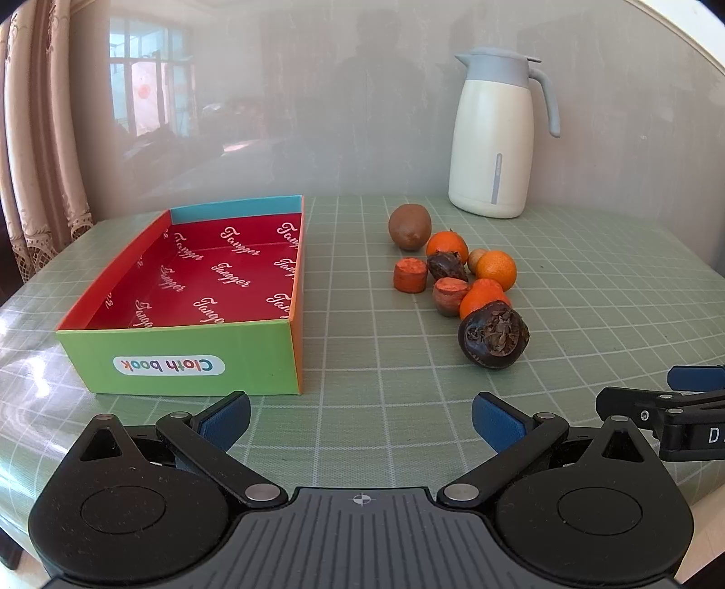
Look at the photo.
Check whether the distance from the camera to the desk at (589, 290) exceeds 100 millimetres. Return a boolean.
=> True
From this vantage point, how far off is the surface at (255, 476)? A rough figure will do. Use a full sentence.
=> The distance between the lens and the surface at (255, 476) is 7 centimetres.
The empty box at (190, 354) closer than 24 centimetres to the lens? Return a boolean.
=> True
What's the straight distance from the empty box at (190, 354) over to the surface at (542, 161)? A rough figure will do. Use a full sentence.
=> The actual distance between the empty box at (190, 354) and the surface at (542, 161) is close to 63 centimetres.
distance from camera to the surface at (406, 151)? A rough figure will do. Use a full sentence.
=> The estimated depth of the surface at (406, 151) from the camera is 52 centimetres.
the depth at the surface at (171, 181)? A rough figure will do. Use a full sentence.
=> The camera sees the surface at (171, 181) at a depth of 53 centimetres.
